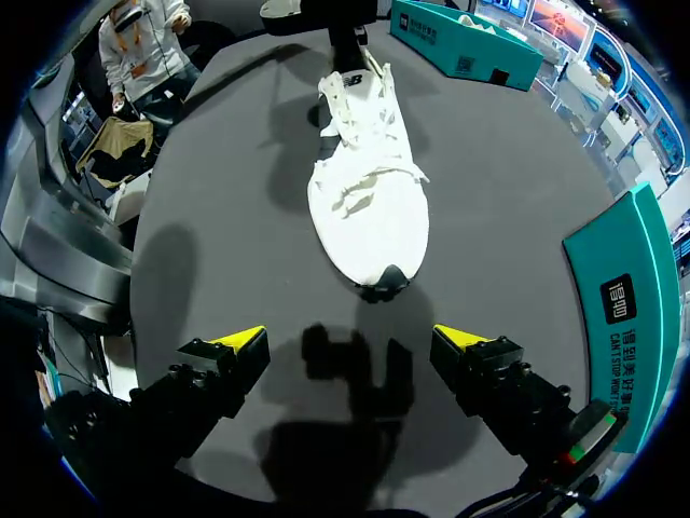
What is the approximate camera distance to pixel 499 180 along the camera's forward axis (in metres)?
0.253

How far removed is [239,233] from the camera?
235mm

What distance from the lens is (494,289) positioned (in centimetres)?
20.3

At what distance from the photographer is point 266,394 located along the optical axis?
0.174 m

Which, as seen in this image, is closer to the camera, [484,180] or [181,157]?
[484,180]

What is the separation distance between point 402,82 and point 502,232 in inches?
12.86

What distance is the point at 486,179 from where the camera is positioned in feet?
0.832

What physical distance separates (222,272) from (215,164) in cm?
17.1

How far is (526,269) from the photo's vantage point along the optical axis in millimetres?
208

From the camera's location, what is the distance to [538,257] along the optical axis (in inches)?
8.36

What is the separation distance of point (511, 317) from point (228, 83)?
0.686 meters

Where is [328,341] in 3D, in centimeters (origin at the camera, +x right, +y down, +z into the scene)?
(-1.9, 8.3, 19.3)

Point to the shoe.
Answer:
(367,183)

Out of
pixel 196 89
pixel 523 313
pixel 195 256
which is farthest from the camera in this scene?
pixel 196 89

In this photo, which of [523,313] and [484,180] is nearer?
[523,313]

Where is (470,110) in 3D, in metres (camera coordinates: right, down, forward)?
(0.215, -0.245, 0.311)

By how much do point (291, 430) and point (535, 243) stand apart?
34.5 cm

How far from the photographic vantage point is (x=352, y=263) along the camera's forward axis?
178 millimetres
